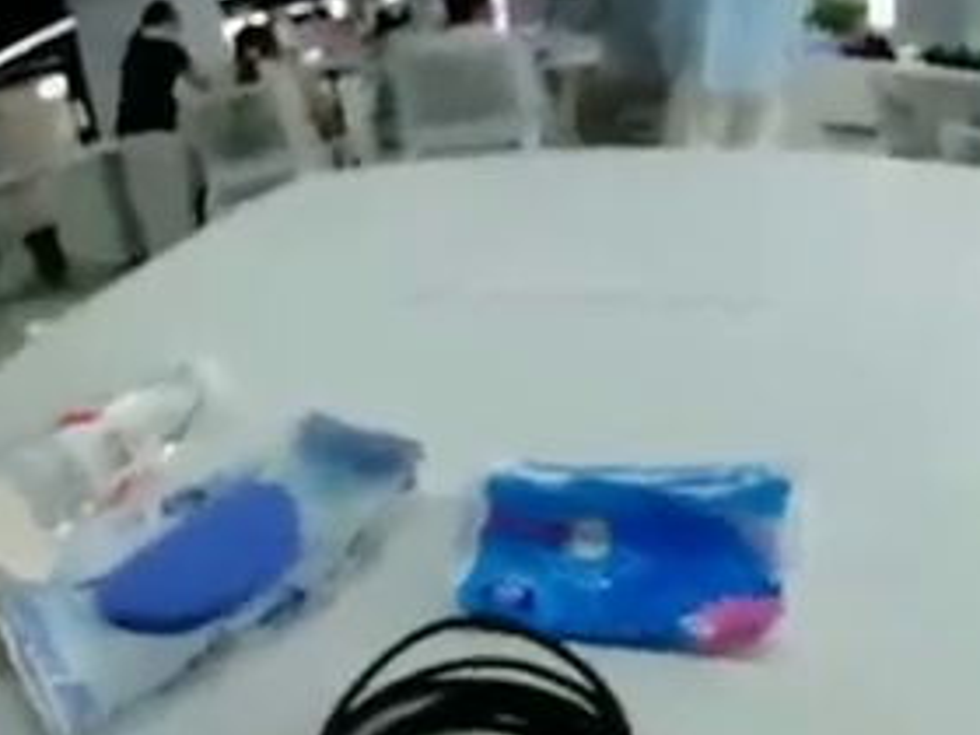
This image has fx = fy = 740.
1. How far does the blue packet at [600, 554] extend at its longest?
[A] 0.126 metres
[B] 0.062 metres
[A]
